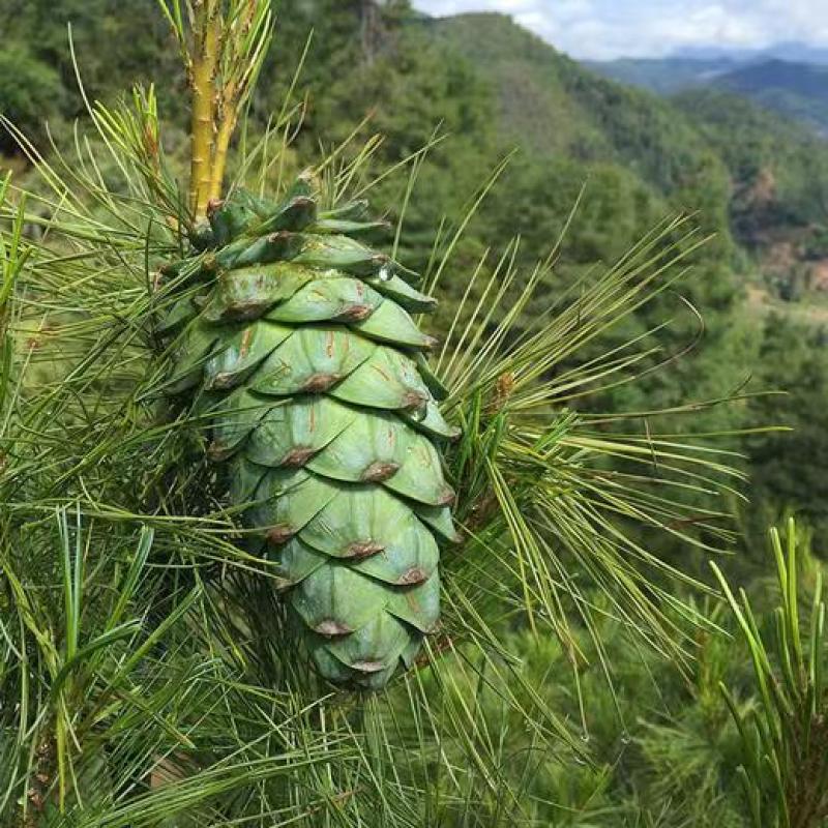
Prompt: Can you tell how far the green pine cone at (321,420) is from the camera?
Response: Approx. 16.5 in.

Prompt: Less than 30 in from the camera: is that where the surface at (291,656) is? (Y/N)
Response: Y.

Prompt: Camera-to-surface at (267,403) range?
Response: Approx. 16.5 in.

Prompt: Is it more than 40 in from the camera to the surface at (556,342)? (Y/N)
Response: N.

